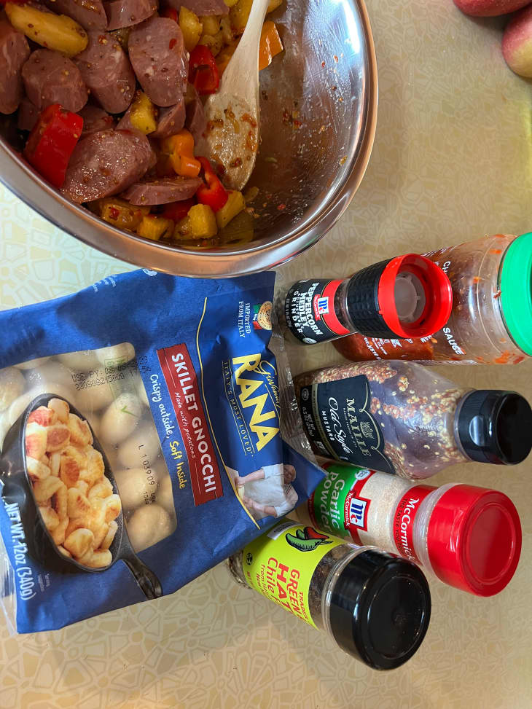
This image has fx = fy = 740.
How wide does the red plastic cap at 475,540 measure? 49 millimetres
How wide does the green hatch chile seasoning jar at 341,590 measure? 40 millimetres
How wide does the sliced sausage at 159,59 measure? 26 millimetres
